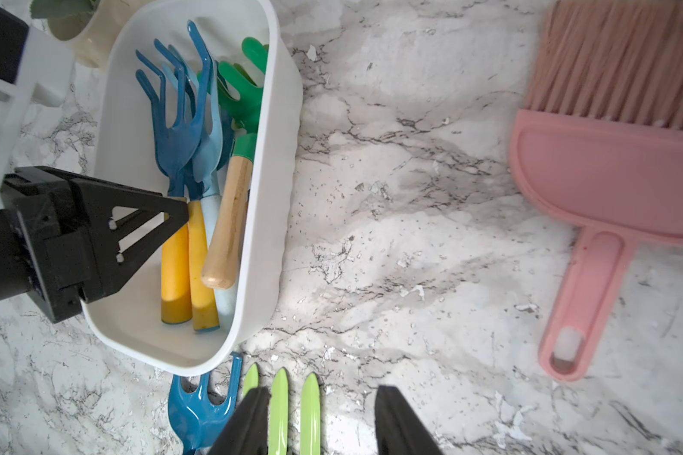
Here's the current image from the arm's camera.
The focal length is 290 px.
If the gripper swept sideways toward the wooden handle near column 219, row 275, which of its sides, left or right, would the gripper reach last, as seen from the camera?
left
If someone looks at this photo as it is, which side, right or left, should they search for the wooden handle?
left
